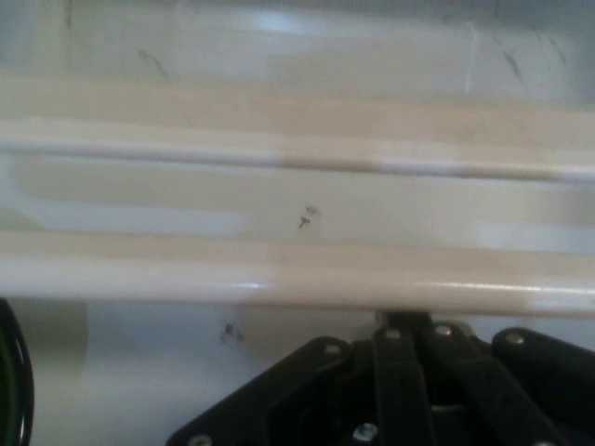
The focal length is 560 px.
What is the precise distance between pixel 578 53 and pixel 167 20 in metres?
0.250

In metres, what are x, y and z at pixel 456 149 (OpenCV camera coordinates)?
(0.040, -0.019, 0.143)

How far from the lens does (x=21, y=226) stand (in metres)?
0.287

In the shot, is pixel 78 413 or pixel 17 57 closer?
pixel 78 413

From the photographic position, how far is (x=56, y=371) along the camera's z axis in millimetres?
264

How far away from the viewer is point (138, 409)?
261 mm

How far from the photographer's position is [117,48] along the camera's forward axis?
32.8 centimetres

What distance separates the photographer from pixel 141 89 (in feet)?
0.474

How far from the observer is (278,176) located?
310 millimetres

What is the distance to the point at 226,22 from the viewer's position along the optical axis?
0.339 m

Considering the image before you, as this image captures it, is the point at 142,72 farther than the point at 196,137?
Yes

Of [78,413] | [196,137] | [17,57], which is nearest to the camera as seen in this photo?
[196,137]

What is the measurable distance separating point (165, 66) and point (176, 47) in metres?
0.014

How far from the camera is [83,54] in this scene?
32.5cm

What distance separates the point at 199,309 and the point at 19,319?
0.084m

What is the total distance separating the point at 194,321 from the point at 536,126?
0.612 feet

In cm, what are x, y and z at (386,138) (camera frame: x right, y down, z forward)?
(2.2, -2.1, 14.3)

